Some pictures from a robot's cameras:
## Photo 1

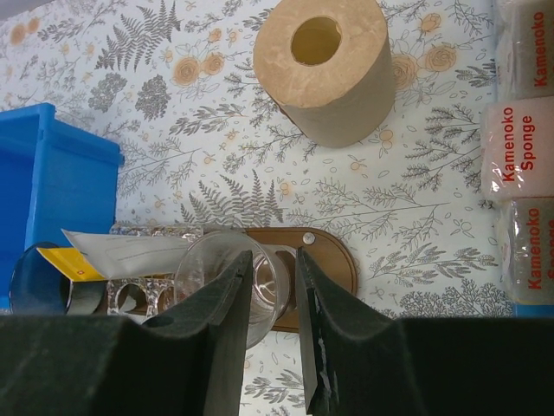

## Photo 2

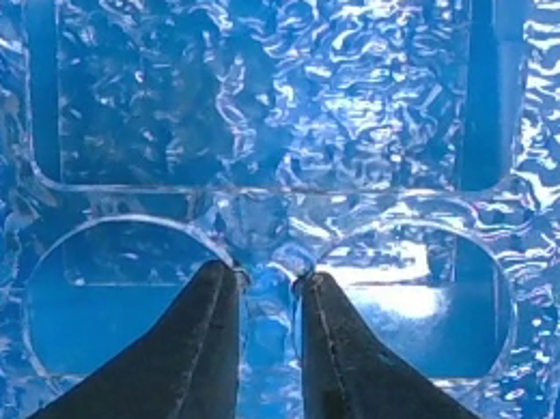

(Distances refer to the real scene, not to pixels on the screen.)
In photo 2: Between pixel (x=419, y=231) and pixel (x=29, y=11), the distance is 6.9 cm.
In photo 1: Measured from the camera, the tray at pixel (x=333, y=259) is 31.6 cm away.
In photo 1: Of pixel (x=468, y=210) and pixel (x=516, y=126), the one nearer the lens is pixel (x=516, y=126).
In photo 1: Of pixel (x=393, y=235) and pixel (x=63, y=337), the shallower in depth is pixel (x=63, y=337).
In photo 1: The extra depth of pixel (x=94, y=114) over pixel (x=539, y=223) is 26.9 cm.
